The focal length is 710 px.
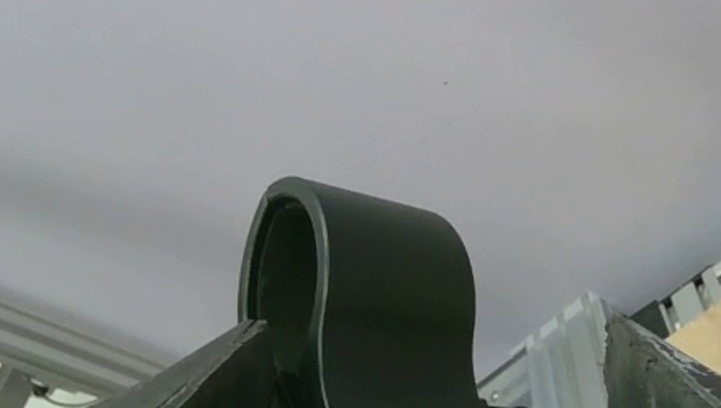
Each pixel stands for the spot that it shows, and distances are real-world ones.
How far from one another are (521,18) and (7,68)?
1.075 feet

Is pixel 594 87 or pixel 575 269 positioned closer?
pixel 594 87

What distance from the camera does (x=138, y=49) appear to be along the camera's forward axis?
0.468 m

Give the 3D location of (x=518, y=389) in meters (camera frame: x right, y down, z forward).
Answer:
(0.138, 0.161, 0.601)

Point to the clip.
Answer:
(384, 287)

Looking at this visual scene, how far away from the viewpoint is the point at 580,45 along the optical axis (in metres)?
0.435

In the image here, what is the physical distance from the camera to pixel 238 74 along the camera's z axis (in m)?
0.470

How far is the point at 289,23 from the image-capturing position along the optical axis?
0.445m

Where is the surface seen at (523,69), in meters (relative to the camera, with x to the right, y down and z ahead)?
(0.104, -0.085, 0.448)

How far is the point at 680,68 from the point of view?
435 millimetres

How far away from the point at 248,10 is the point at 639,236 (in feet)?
1.055

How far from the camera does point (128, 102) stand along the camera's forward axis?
19.40 inches

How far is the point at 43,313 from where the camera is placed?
63.5 cm

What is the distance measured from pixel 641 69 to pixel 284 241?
34.6cm

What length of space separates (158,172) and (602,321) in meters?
0.355

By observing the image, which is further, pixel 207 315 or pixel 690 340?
pixel 207 315

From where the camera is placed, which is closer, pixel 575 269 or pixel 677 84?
pixel 677 84

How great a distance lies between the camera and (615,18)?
421mm
